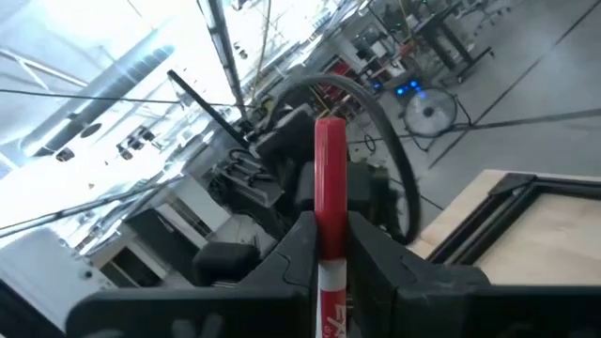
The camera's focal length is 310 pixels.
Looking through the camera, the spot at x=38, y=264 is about 3.28 m away.
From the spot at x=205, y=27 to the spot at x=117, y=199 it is 2.46 m.
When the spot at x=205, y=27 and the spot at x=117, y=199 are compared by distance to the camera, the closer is the spot at x=205, y=27.
